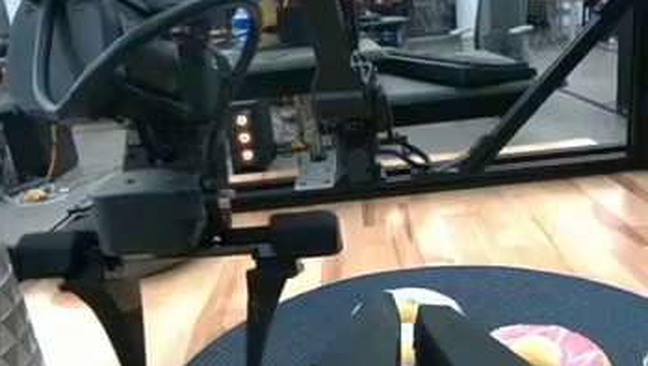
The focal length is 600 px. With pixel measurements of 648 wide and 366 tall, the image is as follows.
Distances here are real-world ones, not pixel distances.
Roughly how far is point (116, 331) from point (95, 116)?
132 millimetres

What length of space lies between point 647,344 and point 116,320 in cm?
34.8

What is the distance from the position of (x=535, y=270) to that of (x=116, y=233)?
1.209ft

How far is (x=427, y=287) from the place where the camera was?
1.738 ft

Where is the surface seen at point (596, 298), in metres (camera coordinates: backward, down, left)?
(-0.467, 0.093, -0.220)

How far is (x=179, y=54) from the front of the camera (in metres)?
0.323

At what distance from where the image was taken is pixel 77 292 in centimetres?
34.0

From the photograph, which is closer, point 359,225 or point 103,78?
point 103,78

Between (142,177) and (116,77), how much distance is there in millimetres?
62

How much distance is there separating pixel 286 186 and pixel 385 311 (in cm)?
73.7

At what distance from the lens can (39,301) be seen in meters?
0.597

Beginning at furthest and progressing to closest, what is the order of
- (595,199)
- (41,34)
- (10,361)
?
(595,199), (10,361), (41,34)

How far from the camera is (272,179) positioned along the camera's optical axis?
0.841 metres

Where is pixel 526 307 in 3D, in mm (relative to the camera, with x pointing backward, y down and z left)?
(-467, 100, -162)

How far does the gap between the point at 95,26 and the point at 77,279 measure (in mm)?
142

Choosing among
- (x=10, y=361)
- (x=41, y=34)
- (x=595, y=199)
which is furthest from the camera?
(x=595, y=199)

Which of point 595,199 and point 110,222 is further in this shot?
point 595,199

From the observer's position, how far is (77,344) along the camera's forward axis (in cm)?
50.9

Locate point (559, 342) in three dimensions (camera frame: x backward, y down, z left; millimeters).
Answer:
(-348, 96, -141)

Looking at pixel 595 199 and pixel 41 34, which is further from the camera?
pixel 595 199

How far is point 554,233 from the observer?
1.971 feet

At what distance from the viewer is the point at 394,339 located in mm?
84

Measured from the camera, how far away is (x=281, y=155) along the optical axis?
2.844 ft
